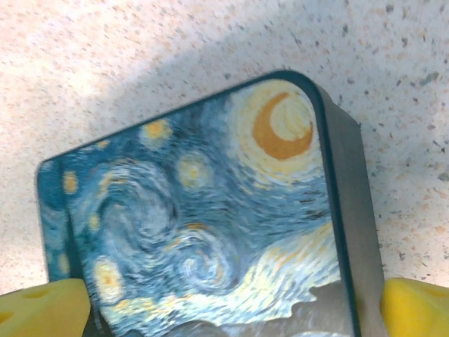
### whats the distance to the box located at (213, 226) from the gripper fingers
0.024 m.

